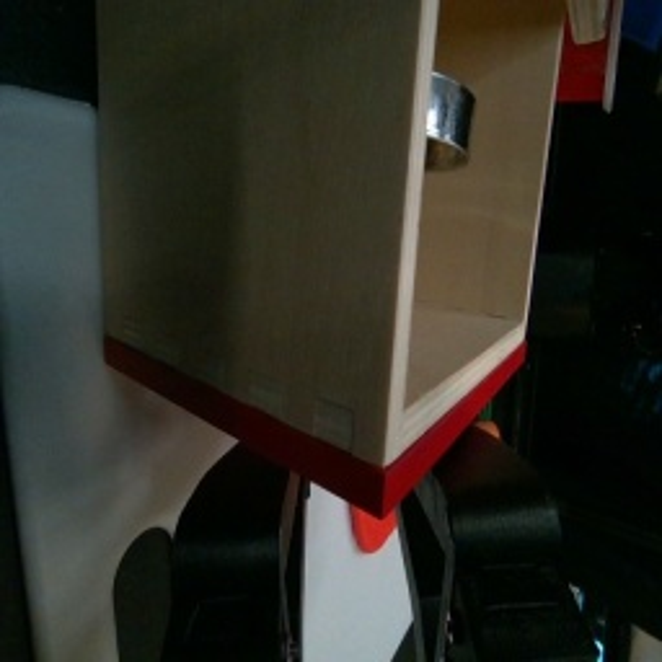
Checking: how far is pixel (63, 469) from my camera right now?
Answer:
4.2 inches
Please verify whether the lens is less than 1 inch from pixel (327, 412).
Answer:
No
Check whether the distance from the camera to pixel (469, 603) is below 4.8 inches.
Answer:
Yes
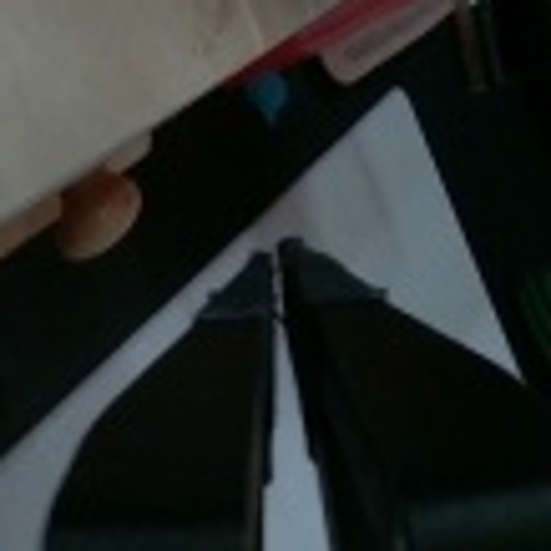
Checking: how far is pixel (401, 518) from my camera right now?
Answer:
3.0 inches
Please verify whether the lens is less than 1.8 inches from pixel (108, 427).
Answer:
No
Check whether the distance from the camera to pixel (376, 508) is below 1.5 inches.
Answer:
No
